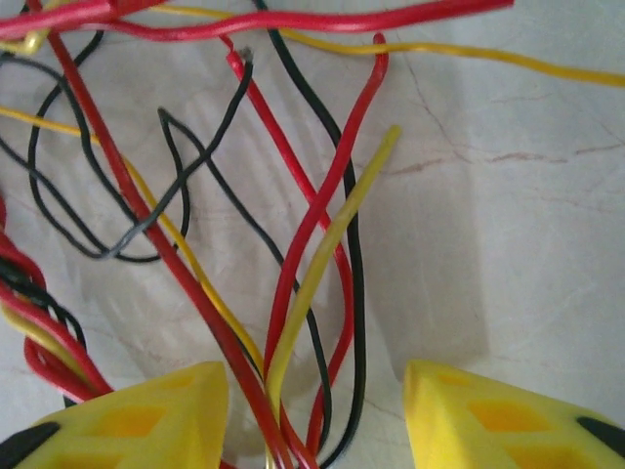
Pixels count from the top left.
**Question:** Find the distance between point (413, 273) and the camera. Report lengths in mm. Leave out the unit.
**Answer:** 95

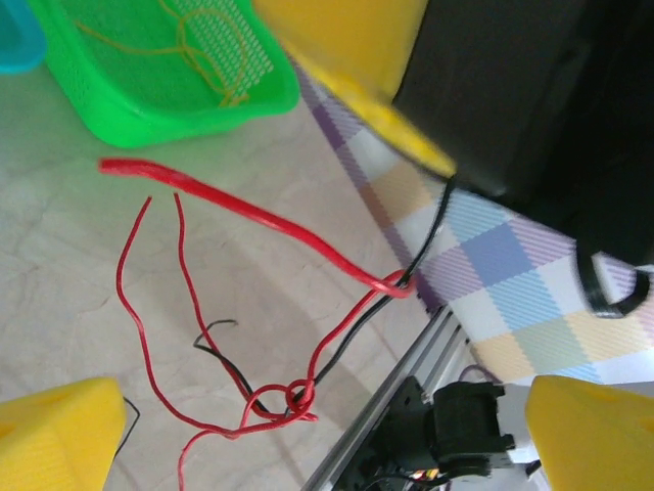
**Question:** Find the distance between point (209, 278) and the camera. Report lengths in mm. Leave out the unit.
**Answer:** 402

